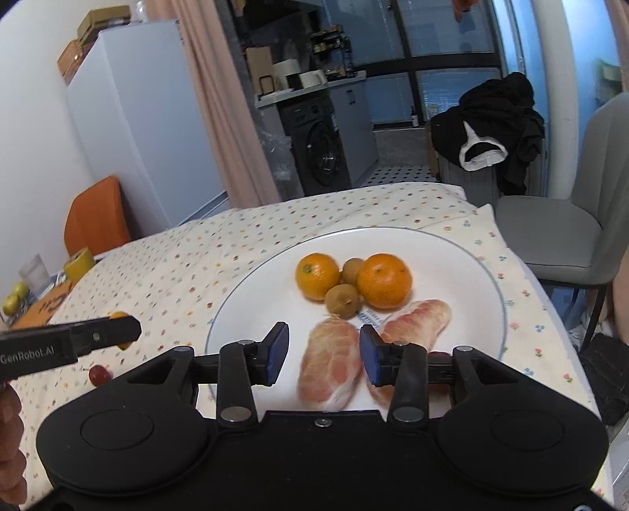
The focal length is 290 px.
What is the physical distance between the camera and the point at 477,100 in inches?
33.02

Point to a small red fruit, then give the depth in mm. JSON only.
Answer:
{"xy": [99, 374], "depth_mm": 219}

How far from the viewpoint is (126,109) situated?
2.487 feet

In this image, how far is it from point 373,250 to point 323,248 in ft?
0.153

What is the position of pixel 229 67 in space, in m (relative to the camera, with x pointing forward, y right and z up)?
(1.036, -0.411, 0.840)

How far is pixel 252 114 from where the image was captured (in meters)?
1.216

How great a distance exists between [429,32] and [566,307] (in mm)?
2305

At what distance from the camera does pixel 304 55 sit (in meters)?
2.248

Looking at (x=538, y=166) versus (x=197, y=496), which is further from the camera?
(x=538, y=166)

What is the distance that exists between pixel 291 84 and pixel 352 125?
62.1 cm

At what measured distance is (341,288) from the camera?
0.225 meters

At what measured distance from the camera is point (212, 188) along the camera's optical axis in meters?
1.167

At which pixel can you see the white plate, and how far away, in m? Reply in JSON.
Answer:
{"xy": [464, 260], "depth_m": 0.205}

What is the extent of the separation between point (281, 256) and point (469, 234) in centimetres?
18.7

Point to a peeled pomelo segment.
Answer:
(330, 364)

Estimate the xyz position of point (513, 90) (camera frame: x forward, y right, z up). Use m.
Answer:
(0.760, 0.683, 0.608)

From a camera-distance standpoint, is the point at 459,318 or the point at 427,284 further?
the point at 427,284

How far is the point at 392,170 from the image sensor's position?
254.1 cm

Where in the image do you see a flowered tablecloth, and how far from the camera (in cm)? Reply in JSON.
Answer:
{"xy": [189, 275], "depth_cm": 34.9}

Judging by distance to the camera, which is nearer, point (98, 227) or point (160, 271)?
point (160, 271)

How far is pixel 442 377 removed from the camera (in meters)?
0.086
